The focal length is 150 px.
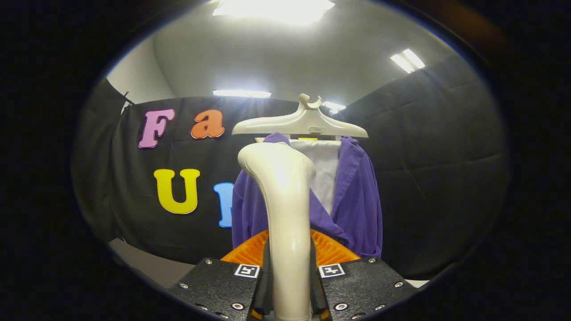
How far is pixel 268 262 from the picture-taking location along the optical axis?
0.250 ft

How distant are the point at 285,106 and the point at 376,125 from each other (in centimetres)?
68.7

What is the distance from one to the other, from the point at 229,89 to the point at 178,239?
2766 millimetres

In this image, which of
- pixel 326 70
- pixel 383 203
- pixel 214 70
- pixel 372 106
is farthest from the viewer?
pixel 326 70

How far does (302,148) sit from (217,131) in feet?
2.403

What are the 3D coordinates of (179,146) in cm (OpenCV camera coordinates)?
(-67.6, -14.1, 71.3)

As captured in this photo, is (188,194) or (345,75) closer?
(188,194)

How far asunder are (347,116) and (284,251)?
1181mm

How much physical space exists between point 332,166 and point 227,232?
2.463 ft

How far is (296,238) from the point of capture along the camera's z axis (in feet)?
0.325

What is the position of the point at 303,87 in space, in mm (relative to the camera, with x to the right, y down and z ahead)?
(265, -1732, 2396)

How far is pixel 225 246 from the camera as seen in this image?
2.271ft

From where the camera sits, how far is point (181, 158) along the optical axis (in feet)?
2.327

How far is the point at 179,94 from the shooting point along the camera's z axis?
1911 mm

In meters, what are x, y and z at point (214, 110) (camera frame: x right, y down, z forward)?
(-0.517, -0.444, 0.845)

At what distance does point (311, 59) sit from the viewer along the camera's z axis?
1.613 m

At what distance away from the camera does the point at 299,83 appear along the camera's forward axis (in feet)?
7.429

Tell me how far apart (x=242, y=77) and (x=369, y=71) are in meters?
2.194

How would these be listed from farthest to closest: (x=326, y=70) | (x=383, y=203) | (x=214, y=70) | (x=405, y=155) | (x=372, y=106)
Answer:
(x=326, y=70), (x=214, y=70), (x=372, y=106), (x=383, y=203), (x=405, y=155)

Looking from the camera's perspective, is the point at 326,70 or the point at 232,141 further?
the point at 326,70

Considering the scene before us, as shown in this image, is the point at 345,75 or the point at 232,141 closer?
the point at 232,141

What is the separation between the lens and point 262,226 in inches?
9.88

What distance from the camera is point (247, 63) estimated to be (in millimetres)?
1626
